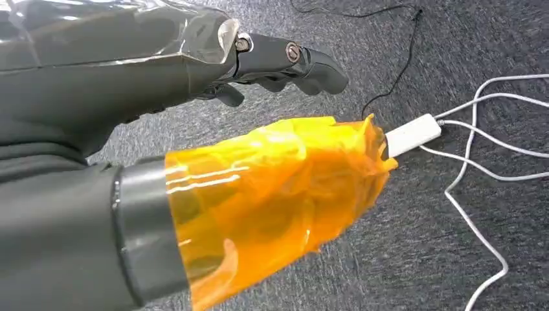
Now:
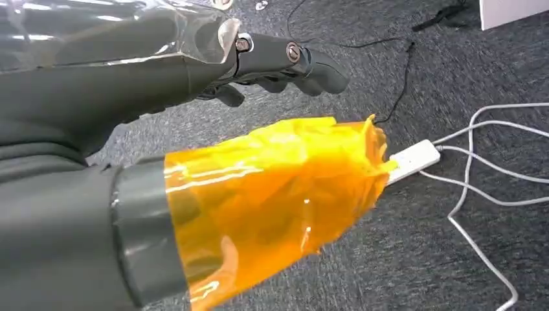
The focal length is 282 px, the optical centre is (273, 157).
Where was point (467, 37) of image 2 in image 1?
[480, 2]
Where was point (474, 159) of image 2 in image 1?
[476, 133]
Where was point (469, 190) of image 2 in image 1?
[468, 165]
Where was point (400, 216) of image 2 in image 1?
[398, 191]
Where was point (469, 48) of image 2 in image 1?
[480, 15]
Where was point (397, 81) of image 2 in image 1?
[401, 53]
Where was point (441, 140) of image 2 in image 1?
[444, 114]
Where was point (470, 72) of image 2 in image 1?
[479, 41]
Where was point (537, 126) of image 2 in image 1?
[546, 98]
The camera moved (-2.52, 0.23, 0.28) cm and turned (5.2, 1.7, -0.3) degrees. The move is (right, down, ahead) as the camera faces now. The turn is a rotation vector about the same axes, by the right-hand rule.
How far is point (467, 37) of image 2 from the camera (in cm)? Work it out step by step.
In image 1: (480, 2)
Lens distortion: small
With the camera's turn undone = (480, 2) rotated by (-5.2, -1.7, 0.3) degrees = (460, 38)
Disparity in x = 460 - 467 = -7 px, too small to triangulate
Estimated depth: about 91.9 cm
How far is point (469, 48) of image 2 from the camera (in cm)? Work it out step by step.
In image 1: (480, 15)
Lens distortion: small
With the camera's turn undone = (480, 15) rotated by (-5.2, -1.7, 0.3) degrees = (460, 49)
Disparity in x = 460 - 469 = -9 px, too small to triangulate
Estimated depth: about 89.6 cm
